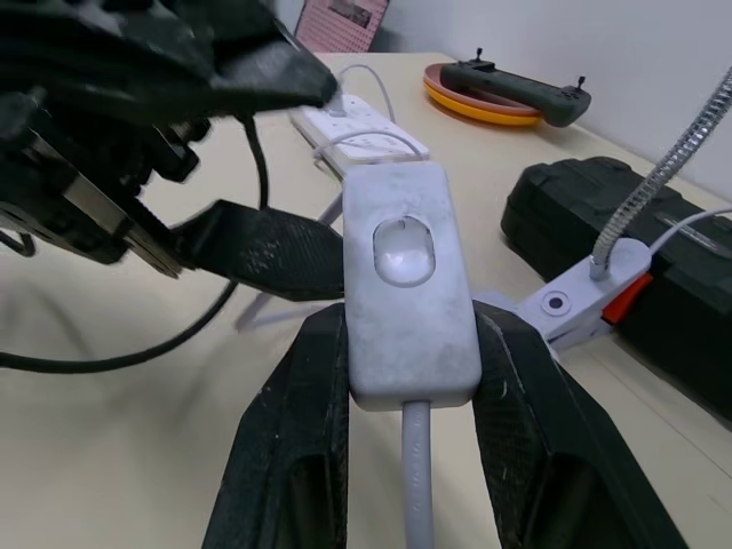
Tell me the distance from the viewpoint to the switch seen at <403, 281>. I need it in cm. No need to be exact.
=> 9cm
Tell me the distance from the viewpoint to the point at <558, 199>. I need it in cm. No need to be exact.
=> 33cm
Tell me the distance from the viewpoint to the point at <106, 165>. I need it in cm. No need to be exact.
=> 12cm
Tell me the distance from the viewpoint to the point at <647, 421>. I need it in cm. No need to be exact.
=> 27cm
